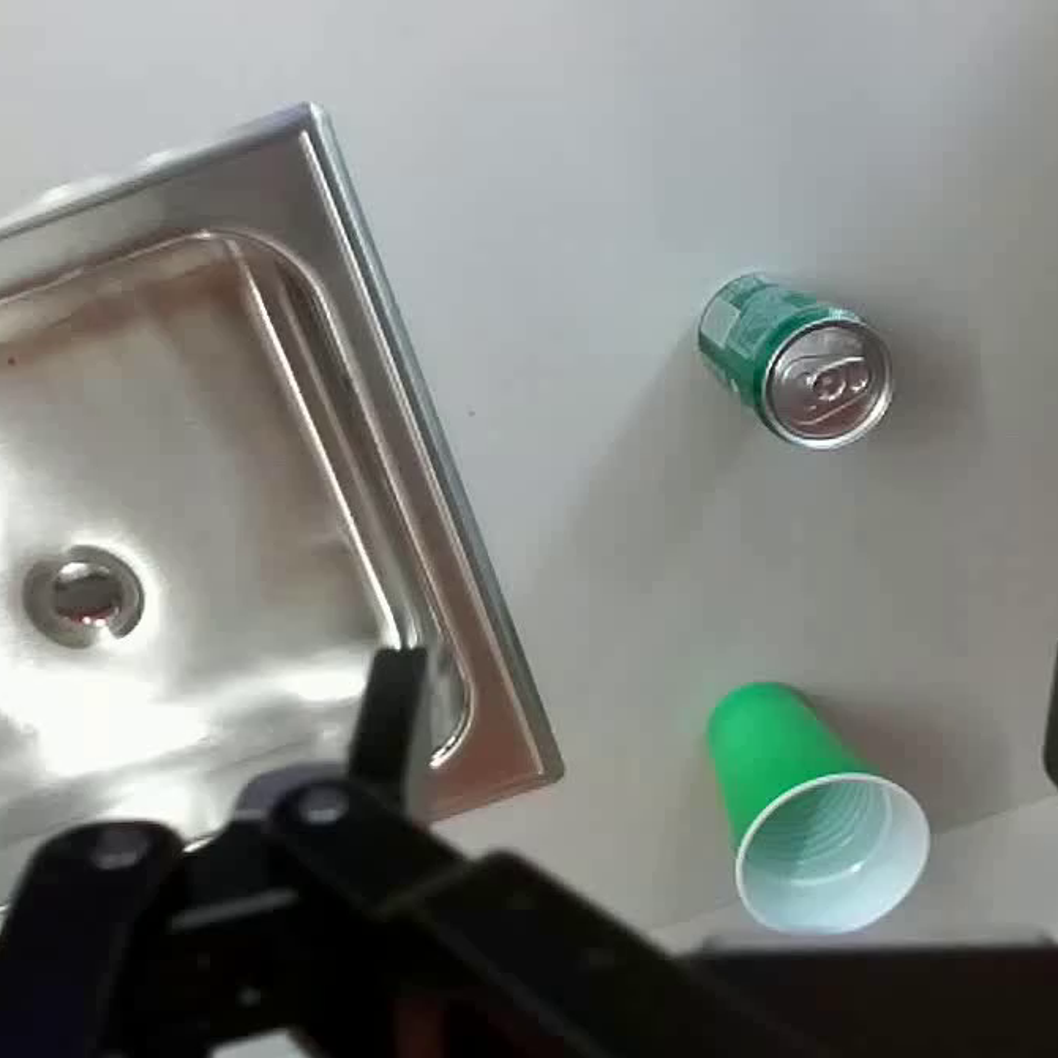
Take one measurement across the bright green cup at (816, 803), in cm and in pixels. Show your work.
Real span ≈ 8.0 cm
Edge pixels: (730, 821), (900, 786)
Apparent span = √((900 - 730)² + (821 - 786)²) = 174 px
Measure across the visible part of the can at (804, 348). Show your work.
Real span ≈ 5.4 cm
Edge pixels: (746, 407), (846, 308)
Apparent span = √((846 - 746)² + (407 - 308)²) = 141 px
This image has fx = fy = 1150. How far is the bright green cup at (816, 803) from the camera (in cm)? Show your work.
Distance from the camera = focal length · real span / apparent span = 1150 · 8.0 / 174 = 52.9 cm
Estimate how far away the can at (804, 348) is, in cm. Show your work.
Distance from the camera = focal length · real span / apparent span = 1150 · 5.4 / 141 = 44.0 cm
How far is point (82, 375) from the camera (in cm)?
61.1
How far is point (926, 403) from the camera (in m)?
0.578
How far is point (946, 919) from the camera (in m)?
0.637
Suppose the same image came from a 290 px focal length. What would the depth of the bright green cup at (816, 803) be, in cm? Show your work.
Distance from the camera = focal length · real span / apparent span = 290 · 8.0 / 174 = 13.3 cm
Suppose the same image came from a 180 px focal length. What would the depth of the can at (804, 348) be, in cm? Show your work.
Distance from the camera = focal length · real span / apparent span = 180 · 5.4 / 141 = 6.9 cm
